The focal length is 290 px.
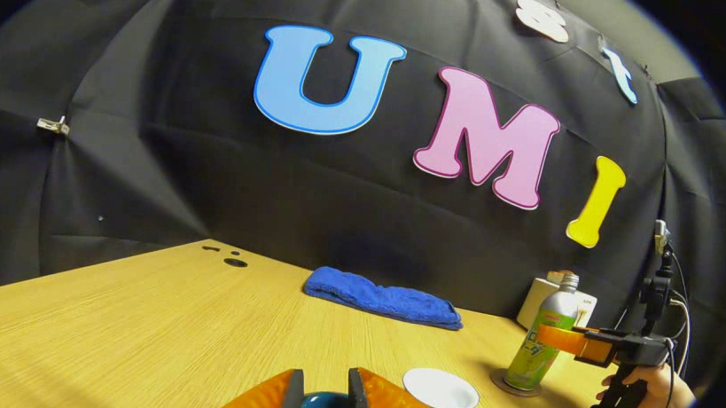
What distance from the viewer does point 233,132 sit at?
2.135 feet

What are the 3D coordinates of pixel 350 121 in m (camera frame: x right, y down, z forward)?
(-0.026, -0.223, 0.661)

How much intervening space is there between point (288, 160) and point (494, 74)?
24.65 inches

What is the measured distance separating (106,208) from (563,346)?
0.95m

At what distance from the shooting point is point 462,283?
0.73 meters

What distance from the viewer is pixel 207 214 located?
70.2cm

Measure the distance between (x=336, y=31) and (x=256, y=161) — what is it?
18.06 inches

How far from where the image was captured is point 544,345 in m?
0.27

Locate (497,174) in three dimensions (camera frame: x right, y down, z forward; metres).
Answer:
(0.351, -0.098, 0.688)

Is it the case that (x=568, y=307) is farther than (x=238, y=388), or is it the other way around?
(x=568, y=307)

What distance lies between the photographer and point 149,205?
608mm

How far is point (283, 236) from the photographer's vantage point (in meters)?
0.71

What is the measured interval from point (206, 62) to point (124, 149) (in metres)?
0.34

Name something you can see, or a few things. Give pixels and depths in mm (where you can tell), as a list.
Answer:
- folded blue towel (381, 297): 590 mm
- white teacup (441, 389)
- wooden table (115, 343): 154 mm

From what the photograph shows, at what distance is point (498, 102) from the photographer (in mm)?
669

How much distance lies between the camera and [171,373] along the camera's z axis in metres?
0.16

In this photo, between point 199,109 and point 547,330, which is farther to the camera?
point 199,109
